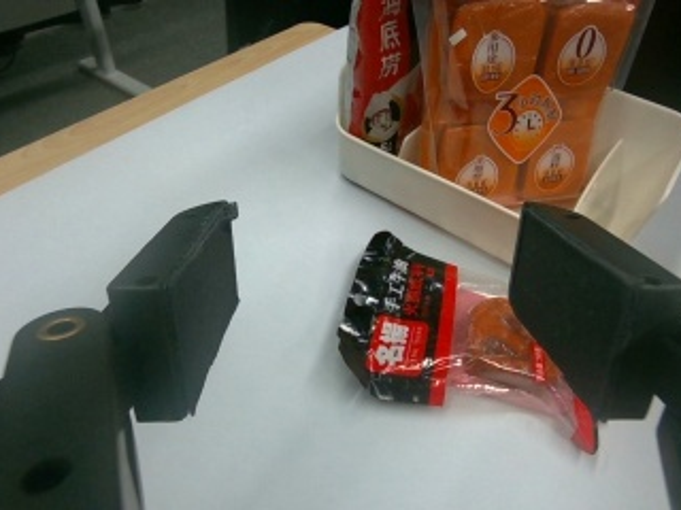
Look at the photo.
Of pixel (486,260) and pixel (541,328), which lies nearer to the camera?
=> pixel (541,328)
Checking: how far is pixel (122,58) from my camera right now? I need it in meters. Just the number.
=> 1.883
Let me know the depth of pixel (56,109). I need it in meters. Just the number.
=> 1.624
